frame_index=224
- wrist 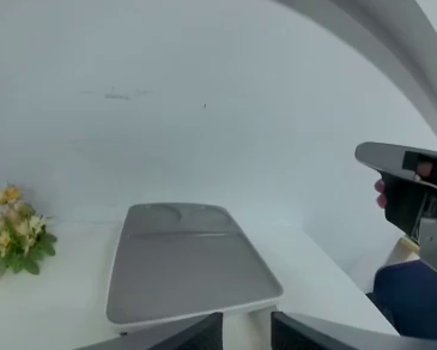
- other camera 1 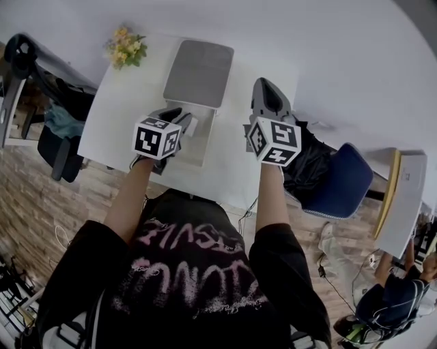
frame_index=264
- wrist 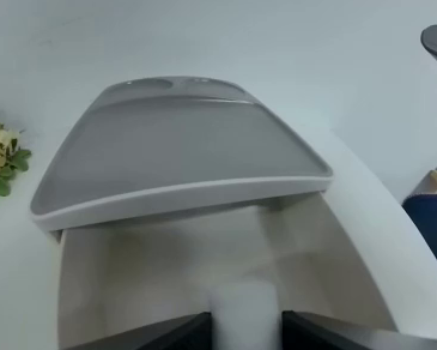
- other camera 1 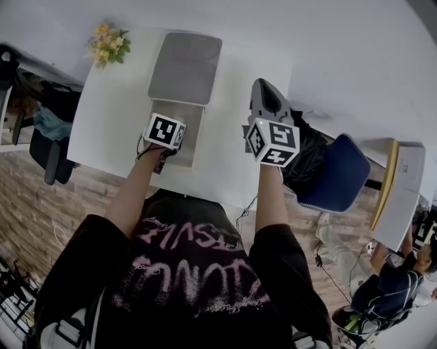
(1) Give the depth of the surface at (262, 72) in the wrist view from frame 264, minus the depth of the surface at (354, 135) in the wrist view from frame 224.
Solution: -12.7 centimeters
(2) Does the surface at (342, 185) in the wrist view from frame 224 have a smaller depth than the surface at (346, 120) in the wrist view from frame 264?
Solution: no
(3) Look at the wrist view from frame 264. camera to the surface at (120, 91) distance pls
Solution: 21.9 centimeters
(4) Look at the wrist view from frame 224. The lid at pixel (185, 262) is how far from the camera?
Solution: 20.7 centimeters
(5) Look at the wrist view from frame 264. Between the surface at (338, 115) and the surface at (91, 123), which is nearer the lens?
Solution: the surface at (91, 123)
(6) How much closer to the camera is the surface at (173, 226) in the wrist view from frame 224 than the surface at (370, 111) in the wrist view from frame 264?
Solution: 13.6 centimeters
